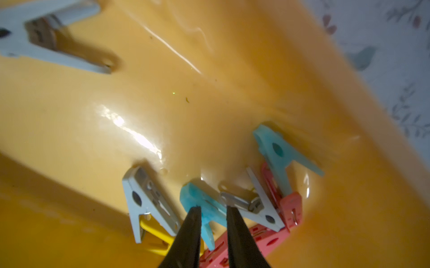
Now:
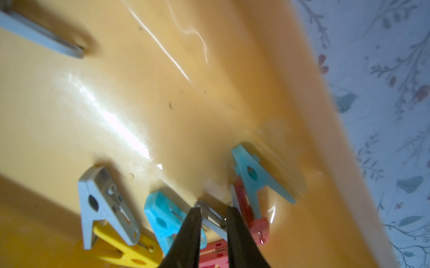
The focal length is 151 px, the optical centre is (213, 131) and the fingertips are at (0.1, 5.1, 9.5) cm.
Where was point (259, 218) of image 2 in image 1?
[288, 194]
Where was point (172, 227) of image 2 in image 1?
[208, 214]
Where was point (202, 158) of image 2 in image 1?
[226, 143]
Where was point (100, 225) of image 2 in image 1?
[145, 219]
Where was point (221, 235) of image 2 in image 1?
[254, 220]
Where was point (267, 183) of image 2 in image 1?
[294, 157]
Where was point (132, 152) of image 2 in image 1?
[161, 150]
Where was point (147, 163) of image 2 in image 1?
[176, 158]
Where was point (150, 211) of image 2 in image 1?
[186, 202]
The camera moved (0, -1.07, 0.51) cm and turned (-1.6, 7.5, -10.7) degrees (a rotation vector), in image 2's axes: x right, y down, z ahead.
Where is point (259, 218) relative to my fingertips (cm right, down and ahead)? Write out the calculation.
Same point in image 1: (288, 194)
Lens distortion: small, but non-square pixels can throw off triangulation
Estimated depth ≈ 10.4 cm
Right of the camera ≈ 3.2 cm
Down from the camera ≈ 5.6 cm
Offset = (right, down, depth) - fingertips = (3.2, 5.6, 10.4) - (0.1, 5.1, 9.5) = (3.1, 0.5, 0.9) cm
Between the fingers? maybe
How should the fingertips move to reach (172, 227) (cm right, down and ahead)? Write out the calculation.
Same point in image 1: (208, 214)
Lens distortion: small
Without the rotation = (208, 214) rotated by (1.6, -7.5, 10.7) degrees = (173, 206)
Parallax in y = 206 - 227 = -21 px
Pixels from centre = 206 - 131 = 75 px
Depth = (focal length × move down - pixels from centre × move ahead) / parallax = (151 × (-1.07) - 75 × 0.51) / (-21) = (-161.57 - 38.25) / (-21) = -199.82 / (-21) = 9.5 cm
Right of the camera ≈ -2.6 cm
Down from the camera ≈ 5.7 cm
Offset = (right, down, depth) - fingertips = (-2.6, 5.7, 9.5) - (0.1, 5.1, 9.5) = (-2.7, 0.6, 0.0) cm
Between the fingers? maybe
